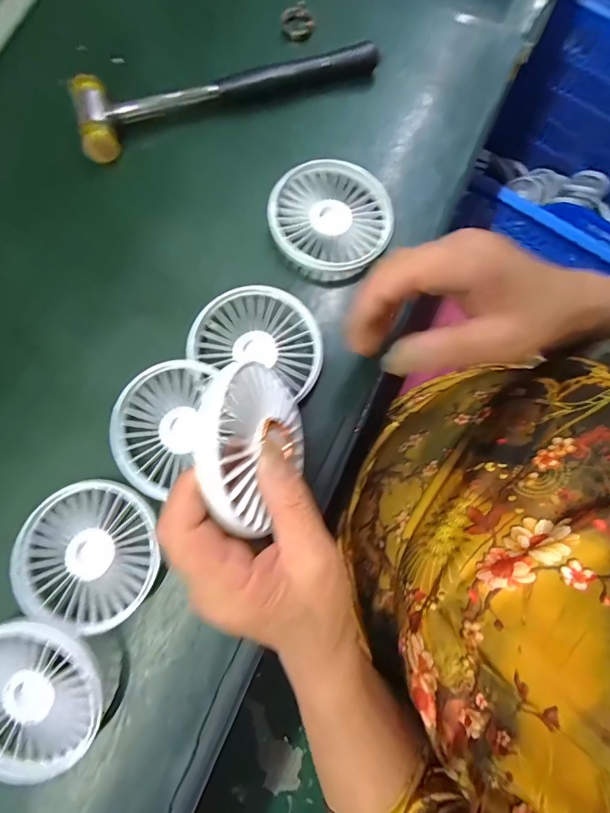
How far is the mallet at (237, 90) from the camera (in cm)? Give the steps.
Edge pixels: (69, 96), (379, 61)
True size ≈ 24.8 cm
Size in the image = √((379 - 69)² + (96 - 61)²) = 312 px
Focal length ≈ 390 px
Depth = focal length · true size / size in the image = 390 · 24.8 / 312 = 31.0 cm
